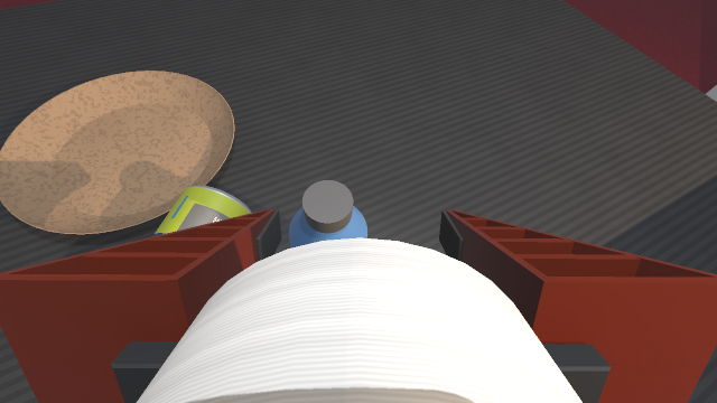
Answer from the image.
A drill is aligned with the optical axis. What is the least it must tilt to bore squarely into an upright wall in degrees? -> 58°
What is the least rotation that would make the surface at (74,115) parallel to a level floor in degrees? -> 35°
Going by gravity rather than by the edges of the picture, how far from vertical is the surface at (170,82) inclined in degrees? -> 49°
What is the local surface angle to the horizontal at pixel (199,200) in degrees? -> 1°
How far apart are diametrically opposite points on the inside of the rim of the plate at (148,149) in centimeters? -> 22 centimeters
